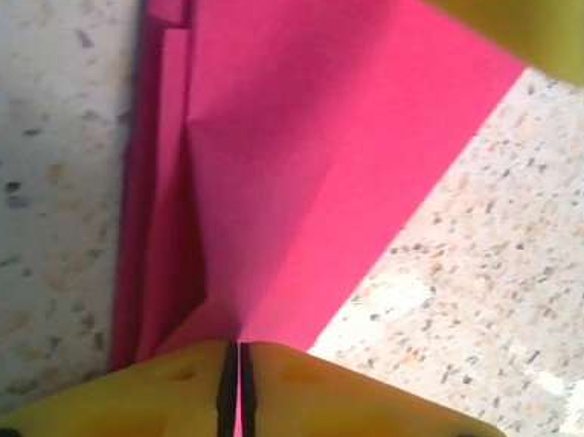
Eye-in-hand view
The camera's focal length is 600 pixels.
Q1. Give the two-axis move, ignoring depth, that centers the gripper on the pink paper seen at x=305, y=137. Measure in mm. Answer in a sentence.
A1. Translate 10 mm right and 33 mm up.

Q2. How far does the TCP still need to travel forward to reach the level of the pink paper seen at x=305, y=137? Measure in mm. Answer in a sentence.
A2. That'd be 15 mm.

